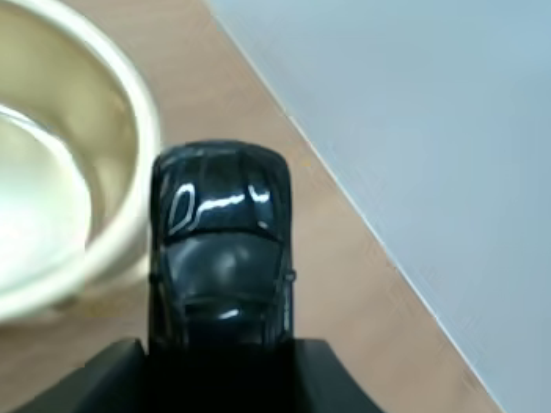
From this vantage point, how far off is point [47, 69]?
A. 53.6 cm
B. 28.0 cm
B
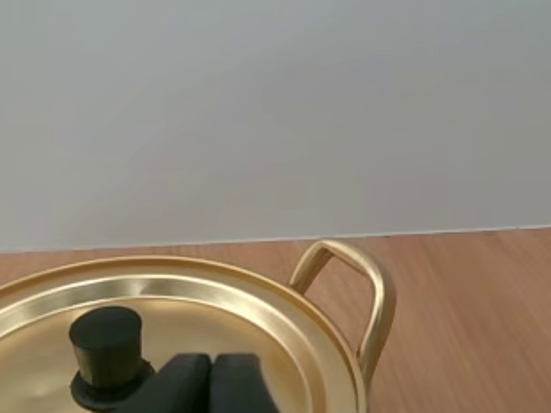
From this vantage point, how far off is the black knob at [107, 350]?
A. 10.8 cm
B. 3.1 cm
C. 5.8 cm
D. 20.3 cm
D
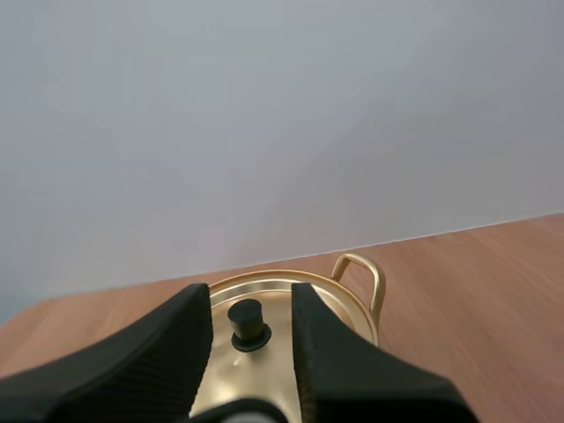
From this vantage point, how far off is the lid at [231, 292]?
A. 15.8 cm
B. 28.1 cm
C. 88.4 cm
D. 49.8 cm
B
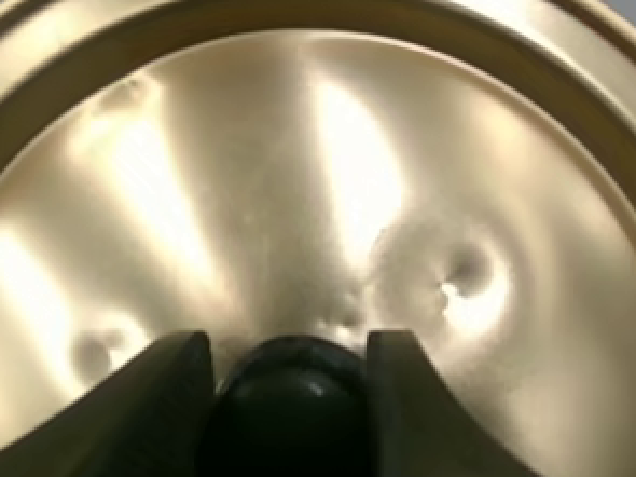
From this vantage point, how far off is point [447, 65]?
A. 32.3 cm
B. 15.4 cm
B
